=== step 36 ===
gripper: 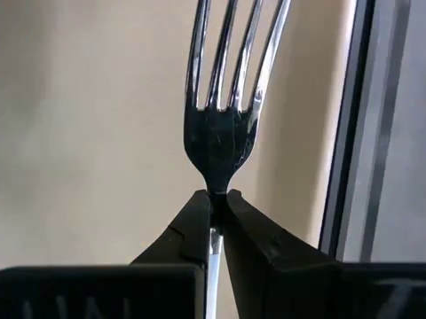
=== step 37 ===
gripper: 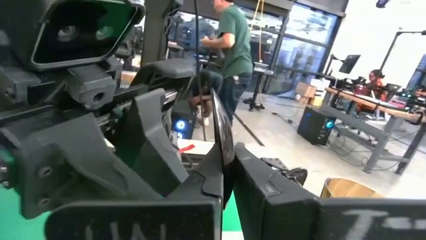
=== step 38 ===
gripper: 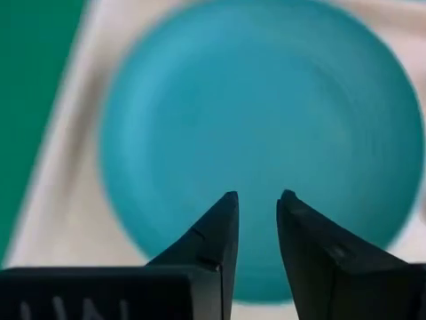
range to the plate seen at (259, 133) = 245 mm
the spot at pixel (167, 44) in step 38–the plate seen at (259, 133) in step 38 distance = 109 mm
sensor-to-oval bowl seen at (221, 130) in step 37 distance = 93 mm
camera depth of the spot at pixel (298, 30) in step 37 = 4876 mm
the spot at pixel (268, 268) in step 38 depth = 222 mm
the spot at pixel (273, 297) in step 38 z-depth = 204 mm
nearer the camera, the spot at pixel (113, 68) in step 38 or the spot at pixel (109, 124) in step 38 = the spot at pixel (109, 124) in step 38
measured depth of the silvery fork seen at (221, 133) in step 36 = 102 mm
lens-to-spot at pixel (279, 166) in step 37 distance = 596 mm
